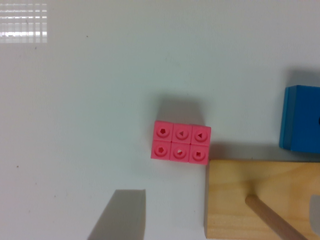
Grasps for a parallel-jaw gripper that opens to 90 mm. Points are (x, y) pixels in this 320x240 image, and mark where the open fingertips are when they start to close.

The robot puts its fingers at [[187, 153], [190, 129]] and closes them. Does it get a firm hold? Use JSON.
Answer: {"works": false, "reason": "too_narrow"}

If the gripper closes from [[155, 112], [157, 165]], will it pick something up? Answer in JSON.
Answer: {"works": true}

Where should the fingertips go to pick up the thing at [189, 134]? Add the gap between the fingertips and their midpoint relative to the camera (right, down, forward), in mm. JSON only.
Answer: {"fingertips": [[176, 168], [182, 112]], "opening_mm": 62, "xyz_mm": [20, 23, 340]}

